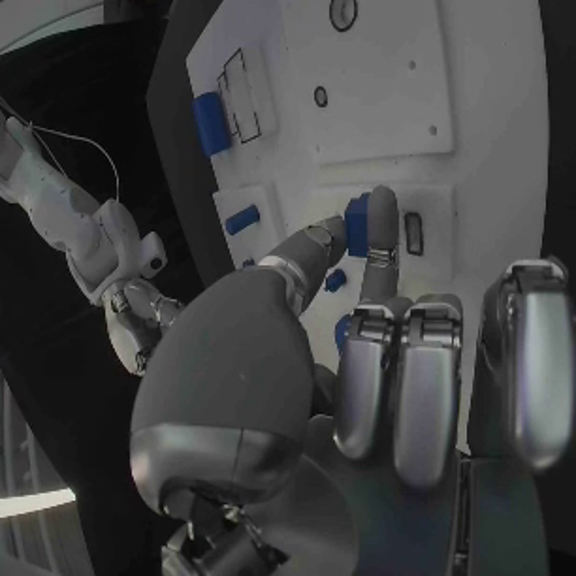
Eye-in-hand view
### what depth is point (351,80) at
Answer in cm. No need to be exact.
14

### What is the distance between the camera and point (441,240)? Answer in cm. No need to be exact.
13

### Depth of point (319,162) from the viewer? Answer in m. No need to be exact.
0.19

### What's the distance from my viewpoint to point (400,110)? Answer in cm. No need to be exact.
12

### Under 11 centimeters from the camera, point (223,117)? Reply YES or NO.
NO

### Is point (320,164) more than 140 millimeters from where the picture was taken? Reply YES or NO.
YES

